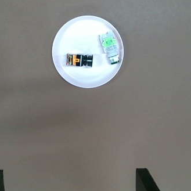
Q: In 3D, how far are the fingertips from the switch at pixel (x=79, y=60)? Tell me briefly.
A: Right now, the switch at pixel (x=79, y=60) is 42.5 centimeters from the gripper tips.
